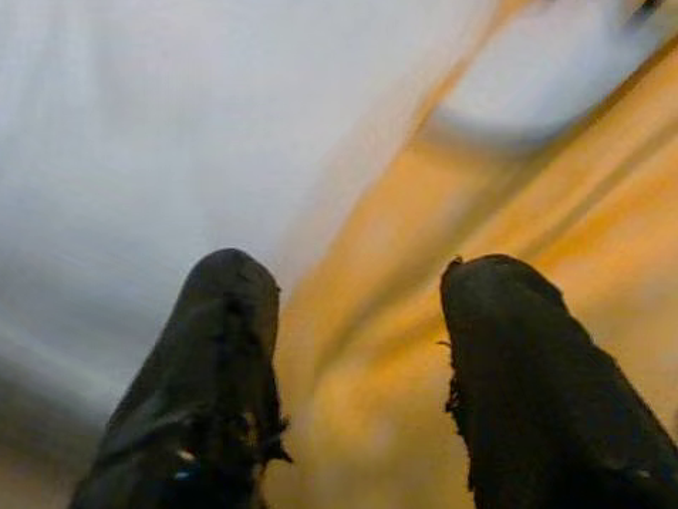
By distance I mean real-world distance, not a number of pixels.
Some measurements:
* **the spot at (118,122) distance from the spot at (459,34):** 16 cm
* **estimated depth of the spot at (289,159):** 23 cm
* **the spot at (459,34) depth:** 27 cm
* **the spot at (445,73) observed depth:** 25 cm
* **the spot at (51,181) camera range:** 24 cm
